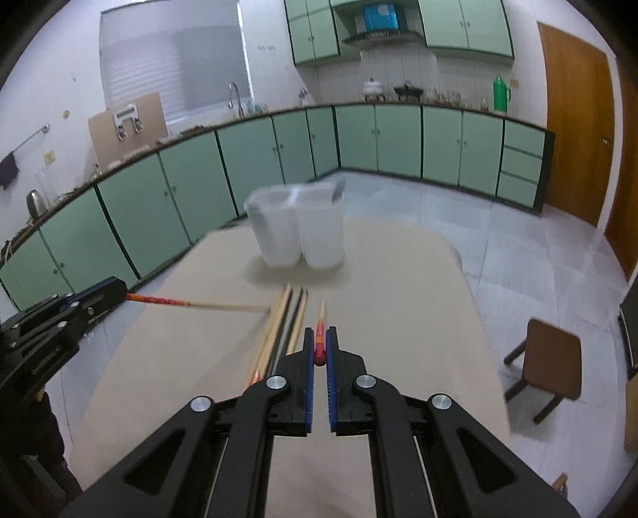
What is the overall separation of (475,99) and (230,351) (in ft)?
9.01

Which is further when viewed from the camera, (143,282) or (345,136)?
(345,136)

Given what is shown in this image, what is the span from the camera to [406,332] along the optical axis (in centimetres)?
28.8

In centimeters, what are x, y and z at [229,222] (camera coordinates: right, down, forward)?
(-66.6, -36.7, 172.9)

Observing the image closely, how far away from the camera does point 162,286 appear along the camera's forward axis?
0.43 metres

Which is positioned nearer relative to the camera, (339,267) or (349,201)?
(339,267)

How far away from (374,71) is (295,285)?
9.418ft

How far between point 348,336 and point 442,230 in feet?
4.46

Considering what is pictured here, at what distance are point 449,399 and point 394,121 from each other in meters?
2.37

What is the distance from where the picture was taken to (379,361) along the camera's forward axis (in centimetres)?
26.2

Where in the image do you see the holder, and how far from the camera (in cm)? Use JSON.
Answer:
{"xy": [297, 231], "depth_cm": 37.7}

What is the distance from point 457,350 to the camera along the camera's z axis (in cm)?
25.3

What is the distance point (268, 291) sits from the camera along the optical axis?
0.38m

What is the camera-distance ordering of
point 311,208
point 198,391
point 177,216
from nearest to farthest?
point 198,391 → point 311,208 → point 177,216

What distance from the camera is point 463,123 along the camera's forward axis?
1464 millimetres

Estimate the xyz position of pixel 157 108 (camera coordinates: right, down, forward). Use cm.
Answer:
(-108.9, -109.9, 110.7)

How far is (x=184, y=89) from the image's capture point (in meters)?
1.39

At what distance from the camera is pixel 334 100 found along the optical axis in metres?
2.54
